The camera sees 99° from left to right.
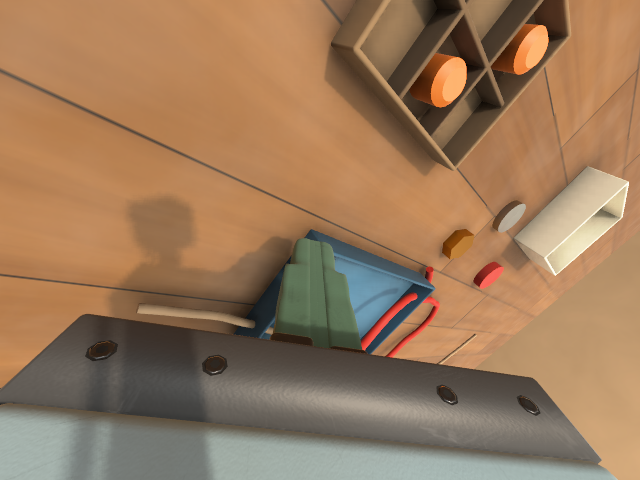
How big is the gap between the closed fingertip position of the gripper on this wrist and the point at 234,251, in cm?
5.8

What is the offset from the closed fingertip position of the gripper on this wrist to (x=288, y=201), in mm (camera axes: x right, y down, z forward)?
(-15, -33, 22)

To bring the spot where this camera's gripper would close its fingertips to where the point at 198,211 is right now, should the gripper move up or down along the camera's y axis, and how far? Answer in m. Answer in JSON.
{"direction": "up", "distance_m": 0.024}

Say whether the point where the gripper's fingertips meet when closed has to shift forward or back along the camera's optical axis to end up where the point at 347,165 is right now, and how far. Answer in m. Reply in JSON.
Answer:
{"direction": "forward", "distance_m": 0.026}

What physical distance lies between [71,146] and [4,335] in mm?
116

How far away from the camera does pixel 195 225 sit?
15.6 centimetres

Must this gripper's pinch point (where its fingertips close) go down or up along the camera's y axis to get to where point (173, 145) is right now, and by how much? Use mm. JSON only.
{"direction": "up", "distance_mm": 52}

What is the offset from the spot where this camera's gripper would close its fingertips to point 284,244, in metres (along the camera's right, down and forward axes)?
(-0.020, -0.006, 0.043)

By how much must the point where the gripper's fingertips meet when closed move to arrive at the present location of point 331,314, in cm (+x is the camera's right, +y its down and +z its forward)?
(0.9, 1.7, -5.7)

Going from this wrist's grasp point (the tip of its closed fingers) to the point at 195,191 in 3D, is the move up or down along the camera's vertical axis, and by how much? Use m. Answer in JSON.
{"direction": "up", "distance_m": 0.034}

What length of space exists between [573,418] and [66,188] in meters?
2.595

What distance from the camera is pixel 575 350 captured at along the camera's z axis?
179.1cm

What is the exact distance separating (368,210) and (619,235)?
0.862 metres

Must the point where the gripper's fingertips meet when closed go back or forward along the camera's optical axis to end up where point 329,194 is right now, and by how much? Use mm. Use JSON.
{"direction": "forward", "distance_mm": 34}

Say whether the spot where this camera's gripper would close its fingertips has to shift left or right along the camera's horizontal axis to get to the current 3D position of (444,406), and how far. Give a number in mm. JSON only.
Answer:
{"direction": "right", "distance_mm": 31}

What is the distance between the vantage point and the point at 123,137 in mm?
117

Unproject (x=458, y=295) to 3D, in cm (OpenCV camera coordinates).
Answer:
(21.5, 8.6, 42.6)

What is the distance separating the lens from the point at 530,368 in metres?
1.920

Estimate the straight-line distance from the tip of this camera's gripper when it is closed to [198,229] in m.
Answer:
0.067

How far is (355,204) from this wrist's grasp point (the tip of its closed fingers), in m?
0.069
